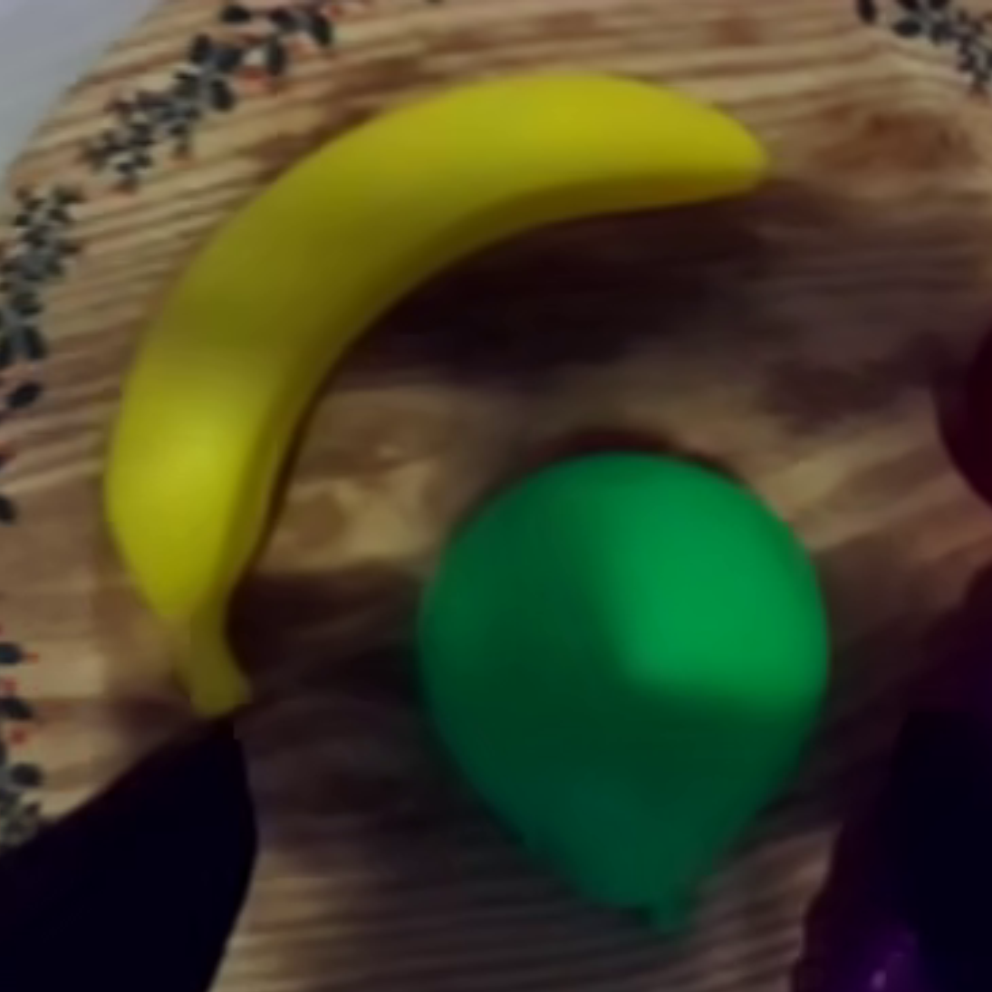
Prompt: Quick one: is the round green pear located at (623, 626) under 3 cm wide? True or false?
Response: false

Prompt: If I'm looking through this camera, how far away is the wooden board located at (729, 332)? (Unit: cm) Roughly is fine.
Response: Estimated at 21 cm.

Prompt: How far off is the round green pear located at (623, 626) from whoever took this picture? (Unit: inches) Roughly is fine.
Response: The round green pear located at (623, 626) sits about 6 in away.

